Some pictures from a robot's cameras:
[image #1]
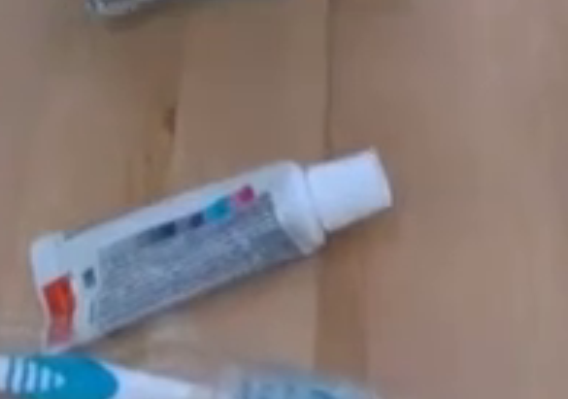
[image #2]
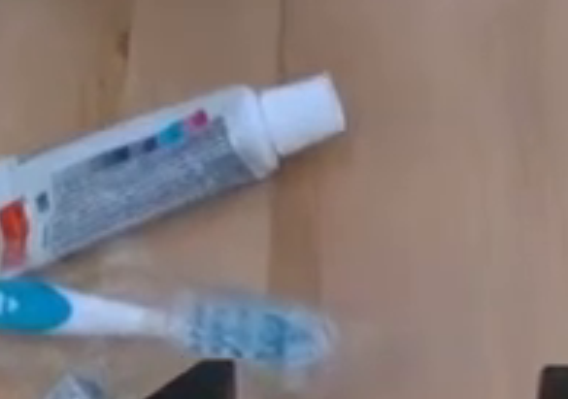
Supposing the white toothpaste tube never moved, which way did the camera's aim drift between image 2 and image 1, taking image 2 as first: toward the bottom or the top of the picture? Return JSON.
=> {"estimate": "the top"}
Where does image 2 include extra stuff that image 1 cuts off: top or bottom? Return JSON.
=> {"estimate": "bottom"}
